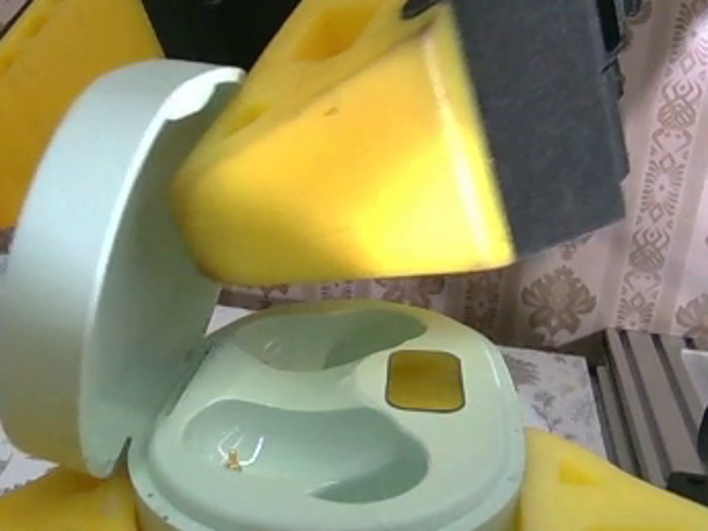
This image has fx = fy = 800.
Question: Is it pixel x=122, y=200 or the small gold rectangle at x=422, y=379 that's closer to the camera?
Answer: pixel x=122, y=200

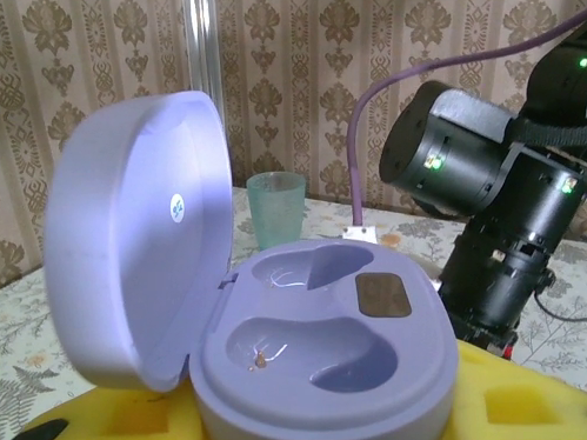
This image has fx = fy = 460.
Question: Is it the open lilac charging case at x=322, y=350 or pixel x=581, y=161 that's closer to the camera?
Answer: the open lilac charging case at x=322, y=350

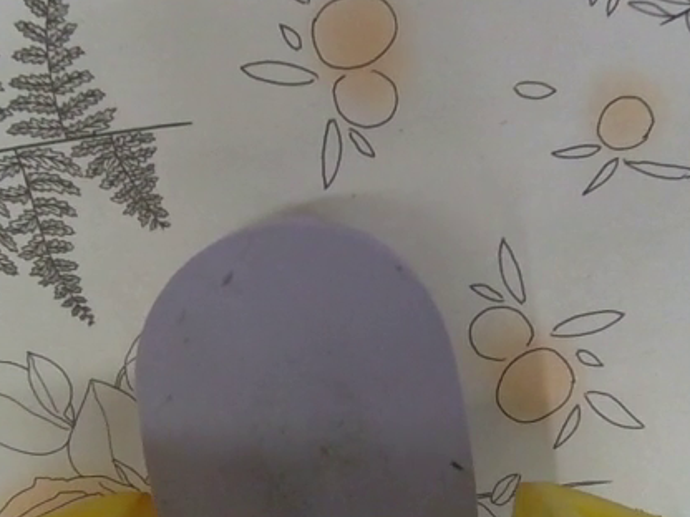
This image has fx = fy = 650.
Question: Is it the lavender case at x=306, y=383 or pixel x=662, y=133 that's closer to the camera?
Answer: the lavender case at x=306, y=383

